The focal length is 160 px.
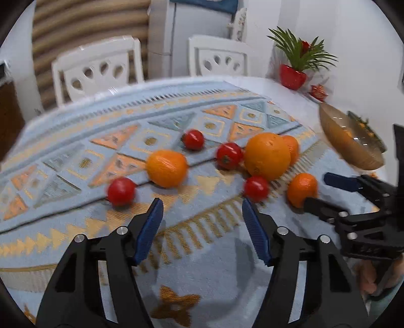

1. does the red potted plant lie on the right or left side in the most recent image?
right
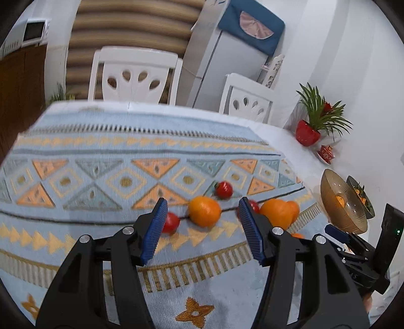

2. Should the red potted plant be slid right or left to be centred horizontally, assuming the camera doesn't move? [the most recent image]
left
